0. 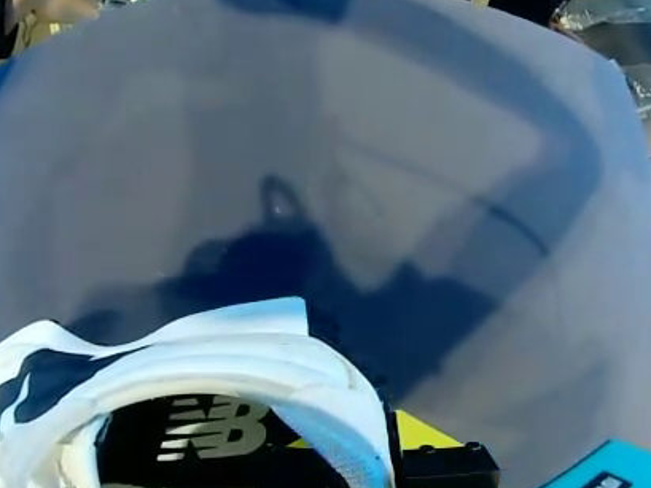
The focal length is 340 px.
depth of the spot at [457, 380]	26.9 cm
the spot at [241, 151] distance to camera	26.3 cm
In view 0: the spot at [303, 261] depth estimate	26.1 cm
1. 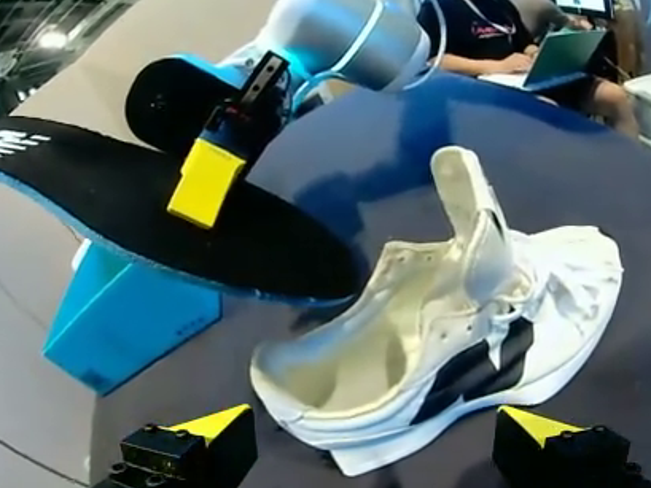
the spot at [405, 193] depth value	44.5 cm
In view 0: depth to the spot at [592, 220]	32.6 cm
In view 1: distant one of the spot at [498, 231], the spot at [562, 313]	the spot at [562, 313]
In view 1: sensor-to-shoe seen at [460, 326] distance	15.6 cm
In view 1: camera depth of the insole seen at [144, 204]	12.4 cm
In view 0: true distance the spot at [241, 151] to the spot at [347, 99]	10.5 cm
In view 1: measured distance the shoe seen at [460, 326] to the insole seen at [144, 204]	15.8 cm
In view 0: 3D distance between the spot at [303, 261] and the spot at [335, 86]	16.1 cm
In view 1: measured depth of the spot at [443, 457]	19.5 cm
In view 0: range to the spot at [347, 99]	28.5 cm
